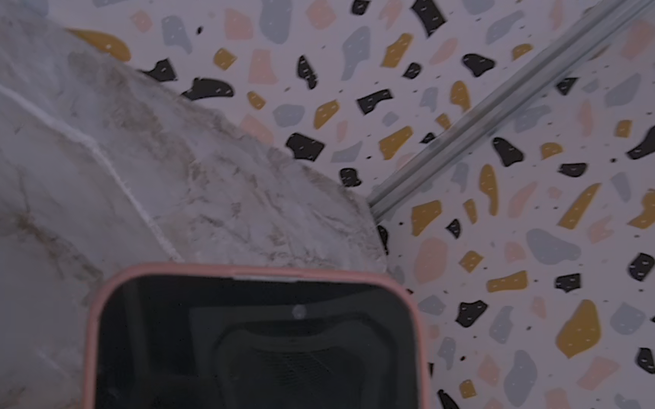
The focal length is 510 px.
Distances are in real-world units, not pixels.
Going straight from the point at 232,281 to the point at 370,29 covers 0.521 meters.
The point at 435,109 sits 0.707 meters from the camera.
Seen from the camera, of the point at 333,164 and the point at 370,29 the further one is the point at 333,164.
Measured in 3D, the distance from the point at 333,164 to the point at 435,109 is 0.142 meters.
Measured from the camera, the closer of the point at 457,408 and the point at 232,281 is the point at 232,281.
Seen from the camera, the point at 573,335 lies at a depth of 0.589 meters.
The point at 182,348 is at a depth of 0.099 meters.
